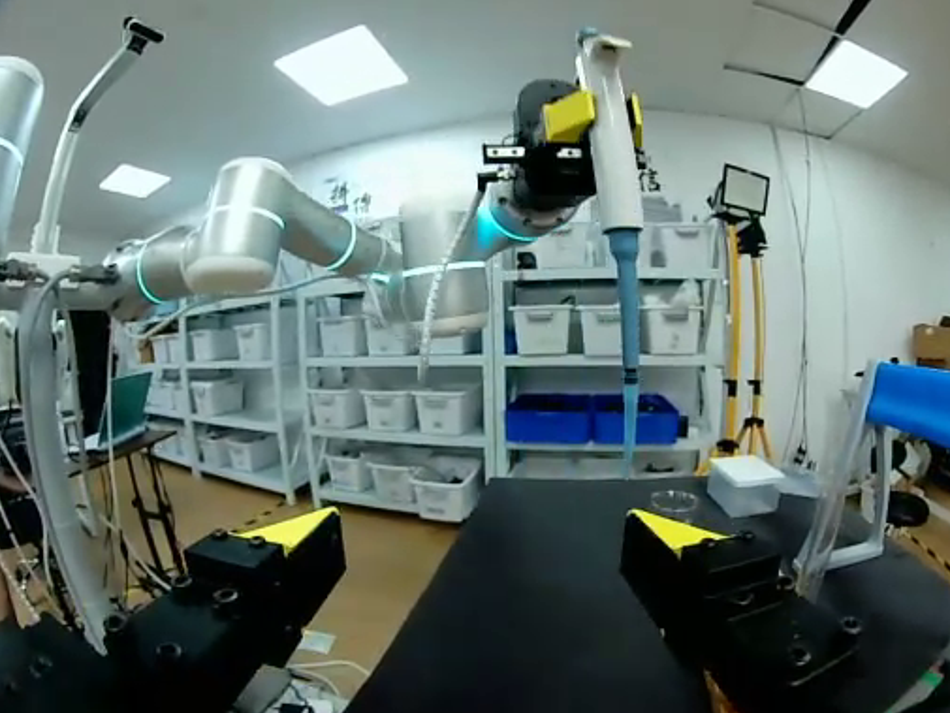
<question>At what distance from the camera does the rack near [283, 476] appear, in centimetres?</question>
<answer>From the lens, the rack near [283, 476] is about 250 centimetres away.</answer>
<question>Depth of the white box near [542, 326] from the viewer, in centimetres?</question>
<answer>Along the camera's viewing axis, the white box near [542, 326] is 184 centimetres out.</answer>
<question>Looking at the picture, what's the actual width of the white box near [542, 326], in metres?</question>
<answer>The estimated width of the white box near [542, 326] is 0.25 metres.</answer>
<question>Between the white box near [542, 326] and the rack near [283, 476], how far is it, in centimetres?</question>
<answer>In the real scene, the rack near [283, 476] and the white box near [542, 326] are separated by 206 centimetres, point to point.</answer>
